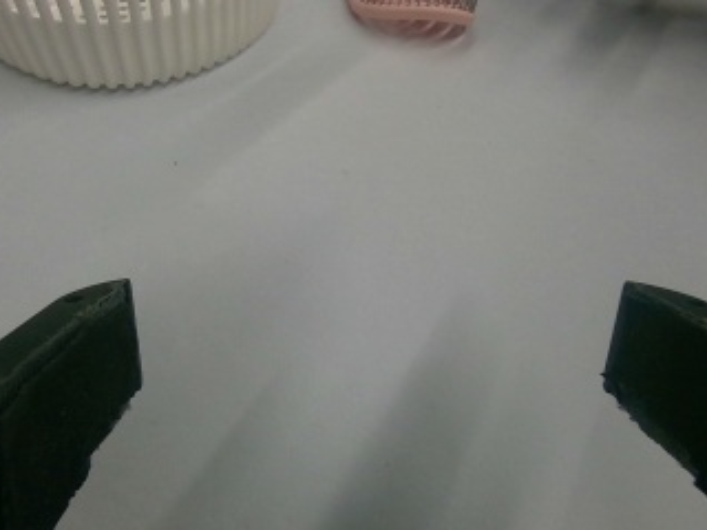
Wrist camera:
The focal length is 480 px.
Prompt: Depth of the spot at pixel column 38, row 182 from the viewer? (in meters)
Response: 0.167 metres

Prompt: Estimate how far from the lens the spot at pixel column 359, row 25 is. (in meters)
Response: 0.268 metres

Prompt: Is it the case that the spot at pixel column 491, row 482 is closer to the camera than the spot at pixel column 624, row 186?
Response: yes

